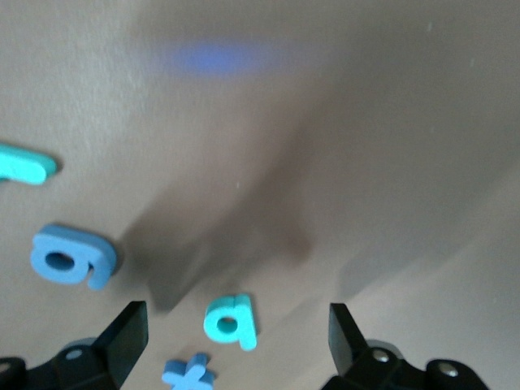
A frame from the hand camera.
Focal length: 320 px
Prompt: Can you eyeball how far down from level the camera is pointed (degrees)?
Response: 66 deg

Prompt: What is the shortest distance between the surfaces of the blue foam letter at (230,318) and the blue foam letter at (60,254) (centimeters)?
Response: 4.8 cm

